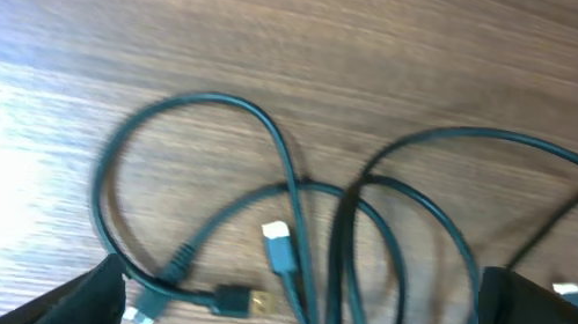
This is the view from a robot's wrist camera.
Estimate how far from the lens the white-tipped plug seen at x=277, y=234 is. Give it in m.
Roughly 0.207 m

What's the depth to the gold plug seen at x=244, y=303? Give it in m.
Roughly 0.196 m

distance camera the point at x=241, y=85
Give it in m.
Roughly 0.227 m

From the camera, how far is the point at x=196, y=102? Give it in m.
Roughly 0.221 m

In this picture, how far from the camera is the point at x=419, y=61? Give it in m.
Roughly 0.247 m

